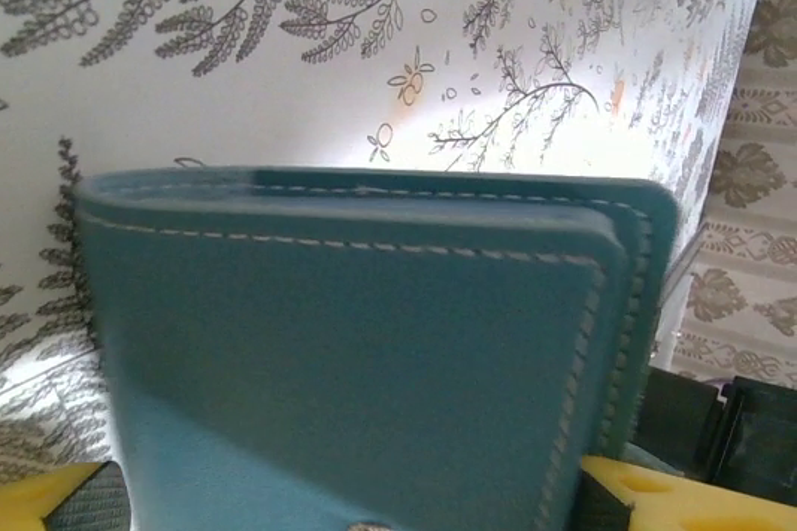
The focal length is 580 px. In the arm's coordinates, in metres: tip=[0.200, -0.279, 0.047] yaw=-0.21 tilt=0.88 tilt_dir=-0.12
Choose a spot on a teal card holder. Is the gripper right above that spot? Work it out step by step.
Teal card holder: pixel (349, 391)
Spot straight below the gripper: (335, 485)
Gap right in the picture ≈ -0.005 m (as if seen from straight overhead; perspective puts the point's pixel right of the landing spot)
Gap up in the picture ≈ 0.023 m
Picture right, in the arm's axes = (cos(yaw), sin(yaw)) = (cos(-0.21), sin(-0.21)) = (0.978, -0.208)
Picture up, in the arm's axes = (-sin(yaw), cos(yaw)) = (0.208, 0.978)
Move = gap right * picture right + gap up * picture up = -0.005 * (0.978, -0.208) + 0.023 * (0.208, 0.978) = (0.000, 0.024) m
New position = tip + move = (0.200, -0.279) + (0.000, 0.024) = (0.200, -0.255) m
Distance to move = sqrt(0.000^2 + 0.024^2) = 0.024 m
Lined up (within 0.02 m)? 0.024 >= 0.02, so no
